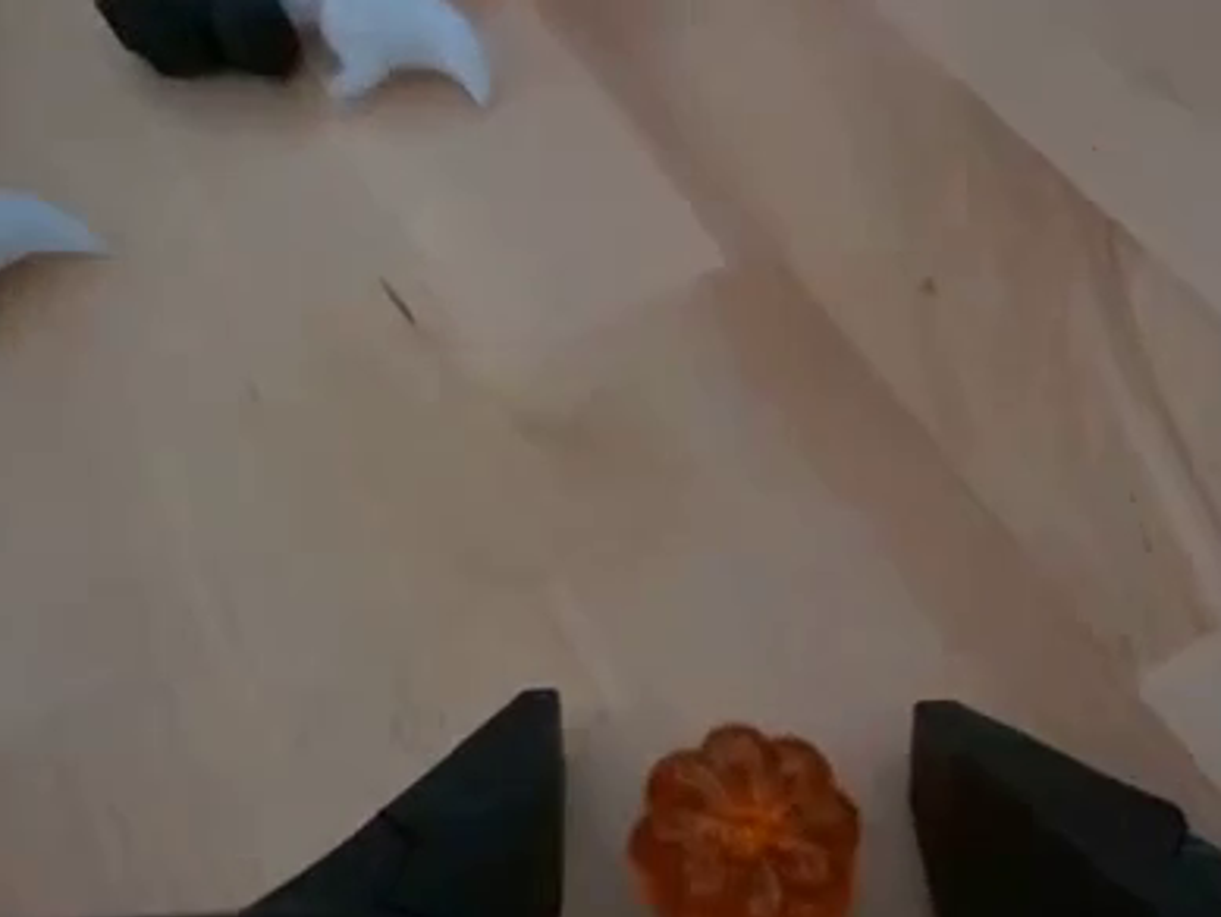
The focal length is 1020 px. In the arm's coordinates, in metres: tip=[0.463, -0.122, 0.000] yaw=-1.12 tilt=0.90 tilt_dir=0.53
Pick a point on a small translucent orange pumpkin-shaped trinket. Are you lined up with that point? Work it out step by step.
Small translucent orange pumpkin-shaped trinket: pixel (742, 849)
Spot straight below the gripper: (791, 751)
Error right in the picture ≈ -0.006 m
Error up in the picture ≈ -0.012 m
Picture right, in the arm's axes = (cos(yaw), sin(yaw)) = (cos(-1.12), sin(-1.12)) = (0.436, -0.900)
Picture up, in the arm's axes = (-sin(yaw), cos(yaw)) = (0.900, 0.436)
Move = error right * picture right + error up * picture up = -0.006 * (0.436, -0.900) + (-0.012) * (0.900, 0.436) = (-0.013, 0.000) m
Target = tip + move = (0.463, -0.122) + (-0.013, 0.000) = (0.450, -0.122) m
Length of the move = sqrt((-0.013)^2 + 0.000^2) = 0.013 m
Lined up (within 0.02 m)? 0.013 < 0.02, so yes
